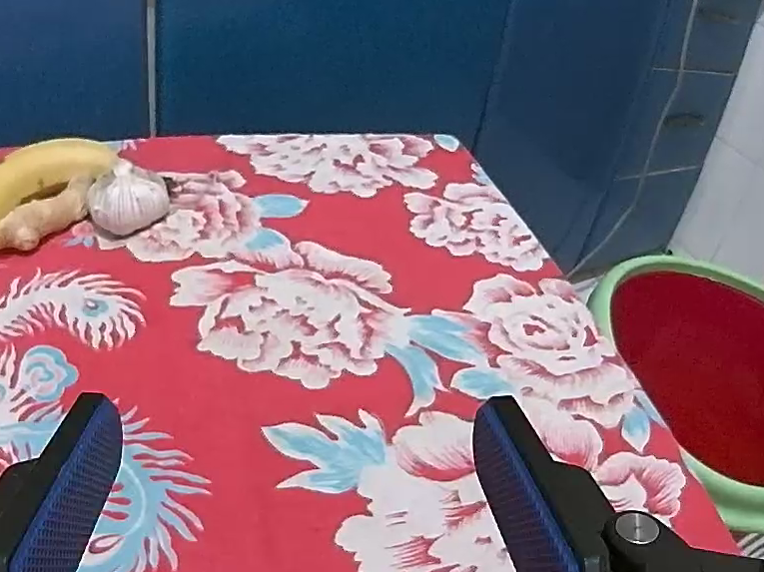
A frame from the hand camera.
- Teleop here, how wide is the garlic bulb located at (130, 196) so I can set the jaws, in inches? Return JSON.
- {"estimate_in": 2.0}
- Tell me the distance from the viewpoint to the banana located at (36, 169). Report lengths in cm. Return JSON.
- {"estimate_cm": 40.4}
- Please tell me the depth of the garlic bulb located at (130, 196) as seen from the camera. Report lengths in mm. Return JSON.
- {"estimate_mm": 379}
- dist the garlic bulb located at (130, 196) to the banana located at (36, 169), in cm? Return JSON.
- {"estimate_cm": 8.6}
